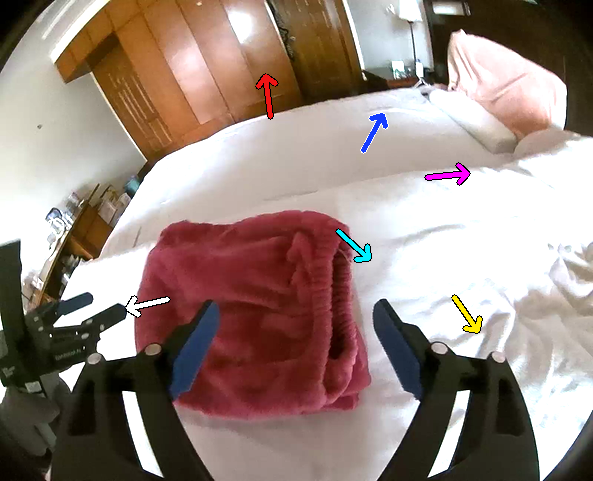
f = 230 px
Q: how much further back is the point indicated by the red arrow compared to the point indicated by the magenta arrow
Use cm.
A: The point indicated by the red arrow is 152.6 centimeters farther back.
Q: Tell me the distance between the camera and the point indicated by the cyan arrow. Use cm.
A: Approximately 35.8 centimeters.
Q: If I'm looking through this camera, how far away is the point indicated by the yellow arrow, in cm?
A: 21.1 centimeters from the camera.
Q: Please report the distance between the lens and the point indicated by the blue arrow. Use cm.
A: I'd estimate 69.7 centimeters.
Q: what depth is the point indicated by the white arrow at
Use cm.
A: Roughly 44.3 centimeters from the viewpoint.
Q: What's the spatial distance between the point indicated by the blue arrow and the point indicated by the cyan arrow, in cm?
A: I'd say 63.3 centimeters.
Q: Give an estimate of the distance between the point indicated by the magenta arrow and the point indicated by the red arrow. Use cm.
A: Roughly 230.3 centimeters in a straight line.
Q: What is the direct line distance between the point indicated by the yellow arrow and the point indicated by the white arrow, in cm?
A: Estimated: 68.9 centimeters.
